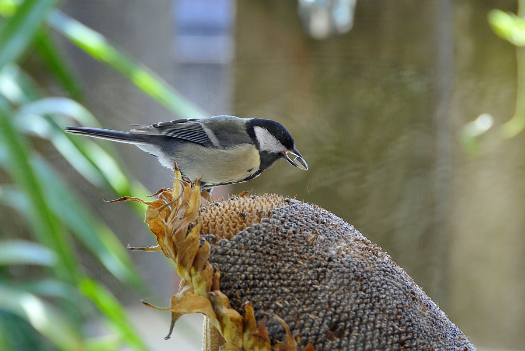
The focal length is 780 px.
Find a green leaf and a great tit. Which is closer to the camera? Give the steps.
Green leaf: pixel (124, 65), depth ≈ 56.9 cm
Great tit: pixel (209, 147), depth ≈ 44.9 cm
Comparison: 44.9 < 56.9
Answer: great tit
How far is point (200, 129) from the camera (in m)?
0.459
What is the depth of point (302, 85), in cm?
66.9
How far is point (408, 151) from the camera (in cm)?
67.4
